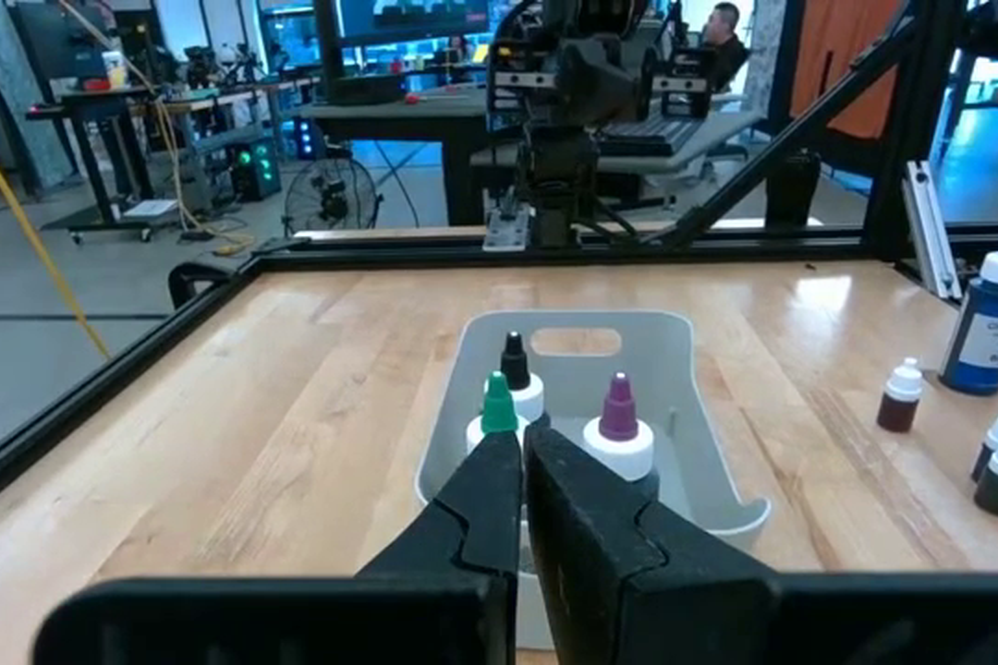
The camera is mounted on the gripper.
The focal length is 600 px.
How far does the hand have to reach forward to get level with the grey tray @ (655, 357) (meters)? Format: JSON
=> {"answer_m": 0.258}
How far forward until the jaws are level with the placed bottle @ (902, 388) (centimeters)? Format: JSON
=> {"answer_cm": 25.1}
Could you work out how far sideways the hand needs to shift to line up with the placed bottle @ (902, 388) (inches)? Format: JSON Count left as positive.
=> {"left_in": -10.7}
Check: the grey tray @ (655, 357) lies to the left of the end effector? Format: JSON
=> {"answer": false}
